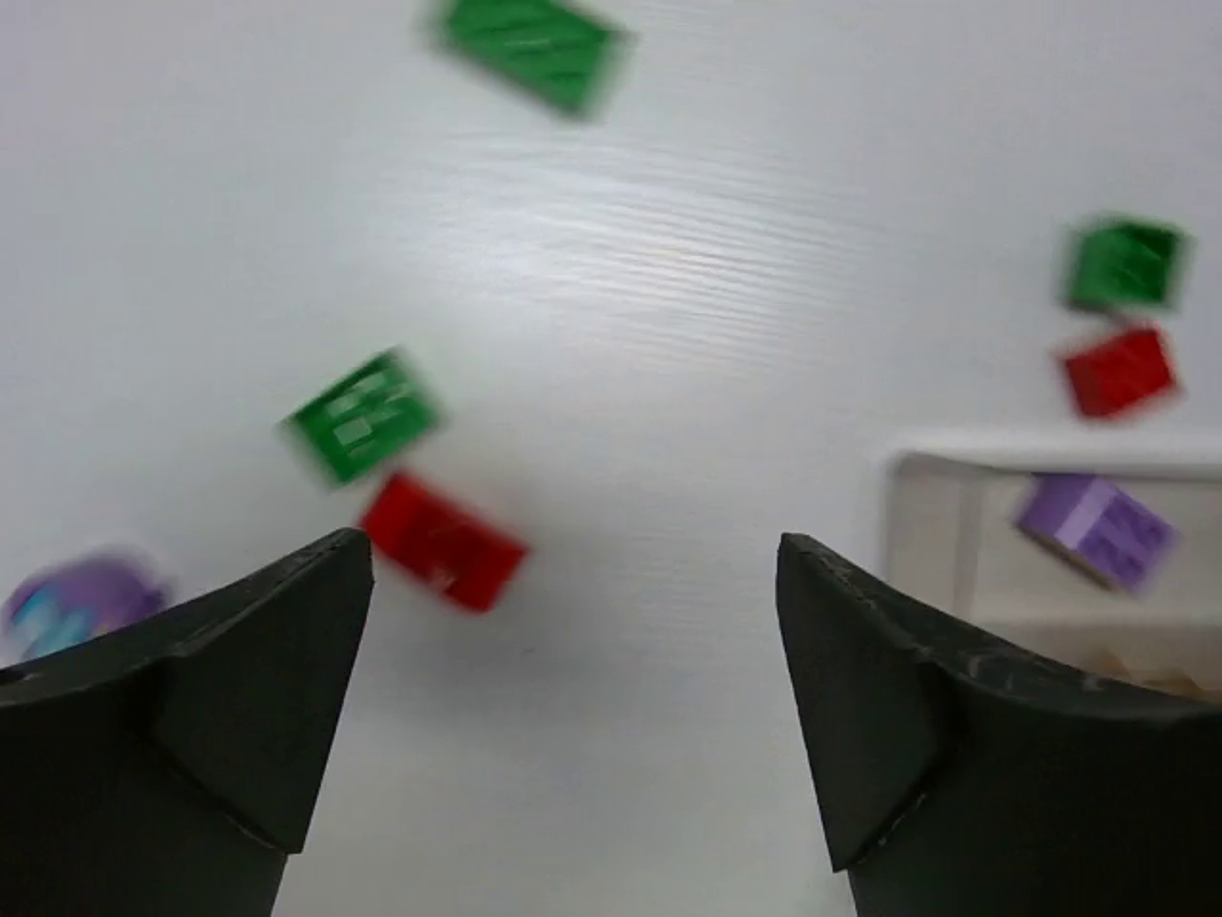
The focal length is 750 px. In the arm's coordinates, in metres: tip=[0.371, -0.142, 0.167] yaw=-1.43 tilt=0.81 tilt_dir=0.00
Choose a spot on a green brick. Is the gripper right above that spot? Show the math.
Green brick: pixel (375, 409)
Spot straight below the gripper: (531, 475)
Offset right in the image ≈ -0.059 m
Offset up in the image ≈ 0.027 m
Image right, in the arm's axes = (cos(yaw), sin(yaw)) = (cos(-1.43), sin(-1.43)) = (0.140, -0.990)
Image up, in the arm's axes = (-sin(yaw), cos(yaw)) = (0.990, 0.140)
Move = offset right × image right + offset up × image up = -0.059 × (0.140, -0.990) + 0.027 × (0.990, 0.140) = (0.018, 0.062) m
Target = tip + move = (0.371, -0.142) + (0.018, 0.062) = (0.389, -0.080) m
Length of the move = √(0.018² + 0.062²) = 0.065 m
Lined up (within 0.02 m)? 0.065 ≥ 0.02, so no
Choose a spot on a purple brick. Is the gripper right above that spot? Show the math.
Purple brick: pixel (1079, 514)
Spot straight below the gripper: (531, 475)
Offset right in the image ≈ 0.223 m
Offset up in the image ≈ -0.016 m
Image right, in the arm's axes = (cos(yaw), sin(yaw)) = (cos(-1.43), sin(-1.43)) = (0.140, -0.990)
Image up, in the arm's axes = (-sin(yaw), cos(yaw)) = (0.990, 0.140)
Move = offset right × image right + offset up × image up = 0.223 × (0.140, -0.990) + (-0.016) × (0.990, 0.140) = (0.015, -0.223) m
Target = tip + move = (0.371, -0.142) + (0.015, -0.223) = (0.386, -0.365) m
Length of the move = √(0.015² + (-0.223)²) = 0.224 m
Lined up (within 0.02 m)? 0.224 ≥ 0.02, so no
